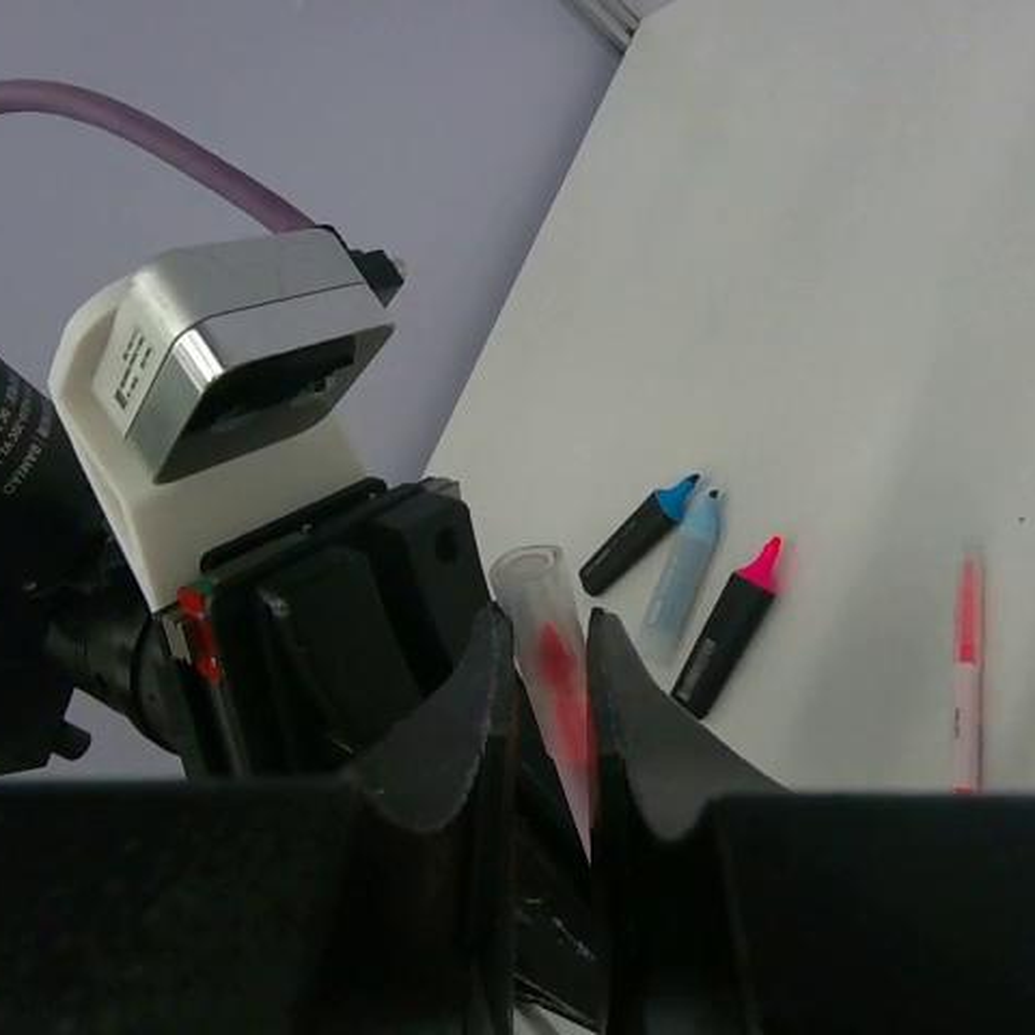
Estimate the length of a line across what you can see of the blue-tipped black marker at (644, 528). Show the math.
Physical span ≈ 9.8 cm
Edge pixels: (585, 588), (699, 474)
Span in pixels = √((699 - 585)² + (588 - 474)²) = 161 px
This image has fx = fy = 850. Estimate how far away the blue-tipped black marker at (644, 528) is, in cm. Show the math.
Distance from the camera = focal length × physical span / span in pixels = 850 × 9.8 / 161 = 51.7 cm
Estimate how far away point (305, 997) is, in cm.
3.2
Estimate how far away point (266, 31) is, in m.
0.69
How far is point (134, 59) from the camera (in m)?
0.65
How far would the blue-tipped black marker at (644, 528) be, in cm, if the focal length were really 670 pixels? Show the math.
Distance from the camera = focal length × physical span / span in pixels = 670 × 9.8 / 161 = 40.8 cm
